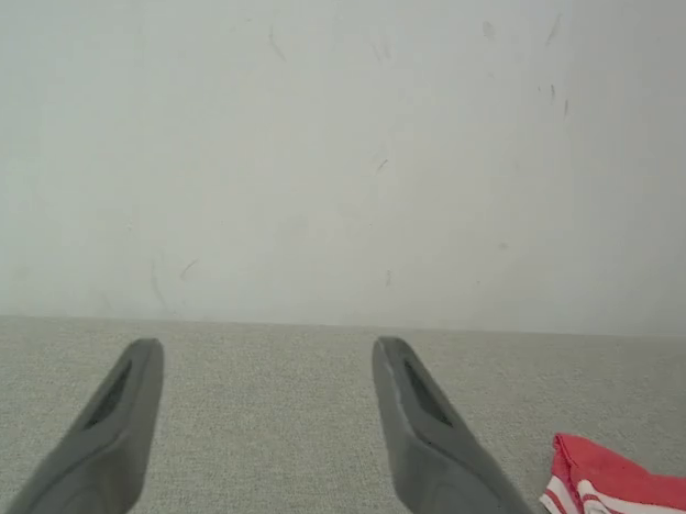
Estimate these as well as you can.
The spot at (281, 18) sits 19.4 inches from the camera.
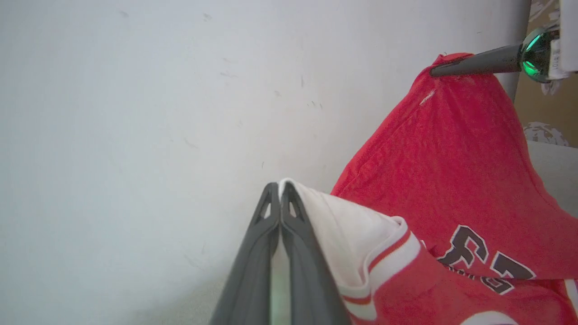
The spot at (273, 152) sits 19.1 inches from the camera.
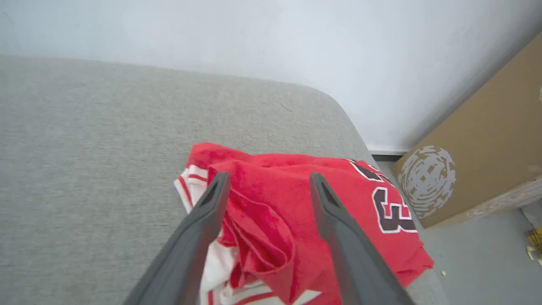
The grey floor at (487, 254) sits 24.2 inches from the camera.
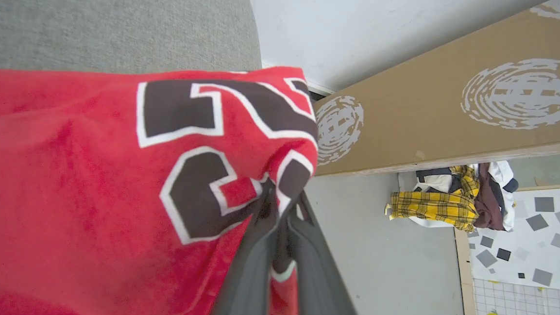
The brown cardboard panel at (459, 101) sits 18.0 inches from the camera.
